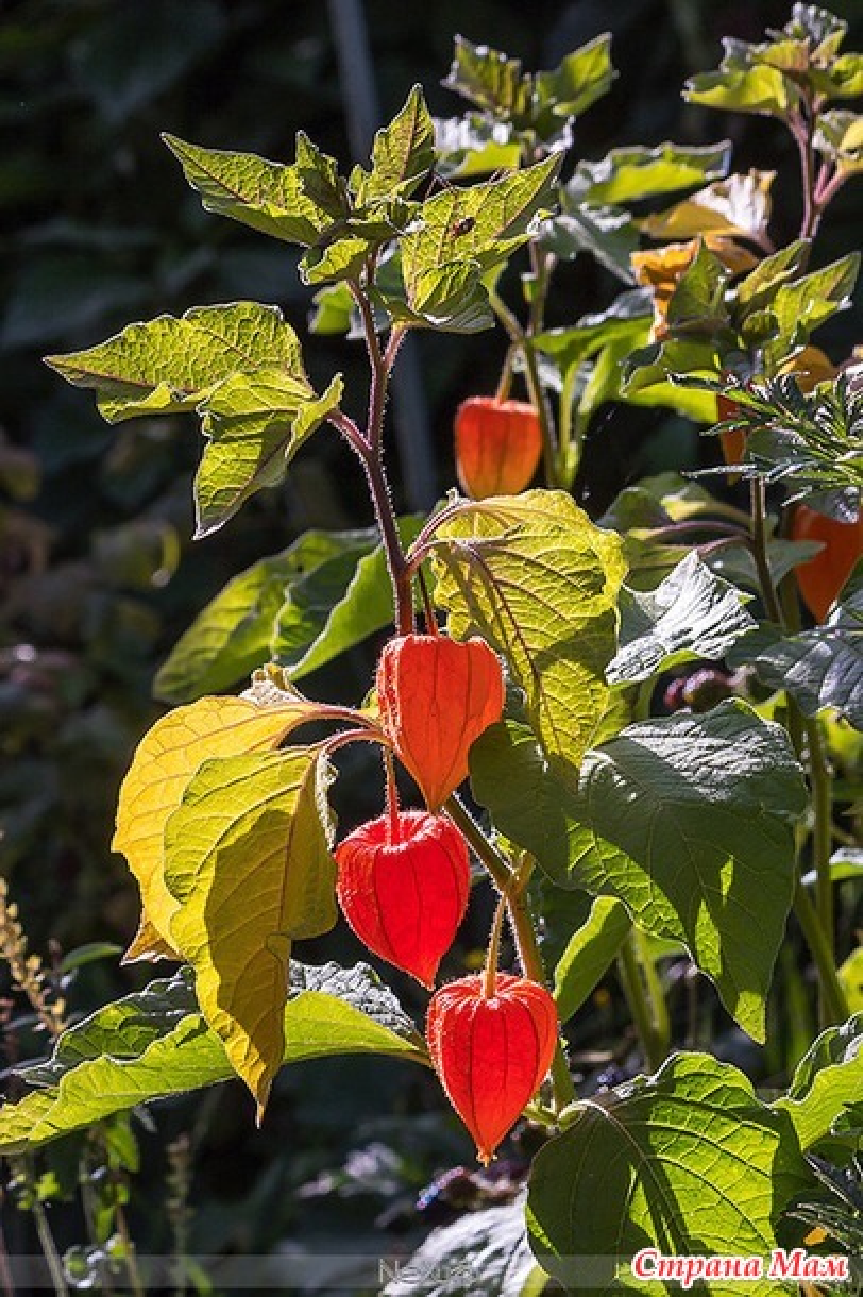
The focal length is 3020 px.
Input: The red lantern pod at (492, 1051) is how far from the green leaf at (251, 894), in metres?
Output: 0.080 m
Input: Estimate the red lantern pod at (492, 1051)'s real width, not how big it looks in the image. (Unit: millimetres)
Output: 35 mm
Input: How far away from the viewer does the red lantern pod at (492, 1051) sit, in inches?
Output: 33.0 in
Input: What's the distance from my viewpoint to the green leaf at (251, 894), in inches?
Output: 33.0 in
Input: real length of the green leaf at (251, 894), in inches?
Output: 3.9 in
